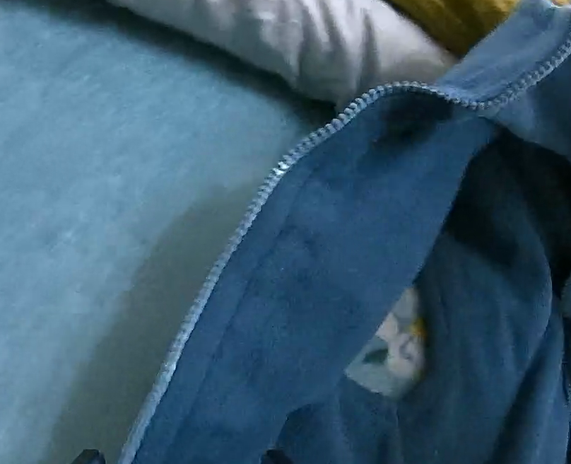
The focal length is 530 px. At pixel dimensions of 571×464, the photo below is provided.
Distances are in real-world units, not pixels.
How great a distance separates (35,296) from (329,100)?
0.203 metres

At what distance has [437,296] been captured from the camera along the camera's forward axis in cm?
29.8

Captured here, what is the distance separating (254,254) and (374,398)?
118 millimetres

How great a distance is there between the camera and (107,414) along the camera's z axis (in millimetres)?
181

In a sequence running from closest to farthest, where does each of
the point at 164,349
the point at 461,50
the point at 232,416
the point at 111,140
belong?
the point at 232,416 → the point at 164,349 → the point at 111,140 → the point at 461,50

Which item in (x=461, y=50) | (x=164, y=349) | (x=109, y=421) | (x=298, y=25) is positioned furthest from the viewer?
(x=461, y=50)

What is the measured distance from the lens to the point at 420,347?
28.7 centimetres

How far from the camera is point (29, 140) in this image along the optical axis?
0.698 ft

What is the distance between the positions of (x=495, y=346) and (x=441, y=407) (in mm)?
60

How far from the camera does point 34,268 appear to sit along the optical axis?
19.0 centimetres

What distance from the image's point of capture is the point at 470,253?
318mm

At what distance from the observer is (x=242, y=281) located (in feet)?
0.537

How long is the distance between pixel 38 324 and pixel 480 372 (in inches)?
9.34

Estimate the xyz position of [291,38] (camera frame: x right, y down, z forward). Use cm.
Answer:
(0.6, -10.5, 27.4)

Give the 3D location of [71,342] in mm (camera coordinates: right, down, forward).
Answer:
(-80, 40, 185)

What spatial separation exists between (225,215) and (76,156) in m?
0.075

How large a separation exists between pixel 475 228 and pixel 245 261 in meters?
0.206

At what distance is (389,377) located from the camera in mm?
266

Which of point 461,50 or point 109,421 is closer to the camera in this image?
point 109,421

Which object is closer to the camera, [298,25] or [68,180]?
[68,180]

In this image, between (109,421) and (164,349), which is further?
(164,349)

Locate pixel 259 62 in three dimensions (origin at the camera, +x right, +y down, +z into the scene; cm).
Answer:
(-1.2, -9.6, 28.9)

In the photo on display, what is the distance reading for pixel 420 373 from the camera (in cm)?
27.9
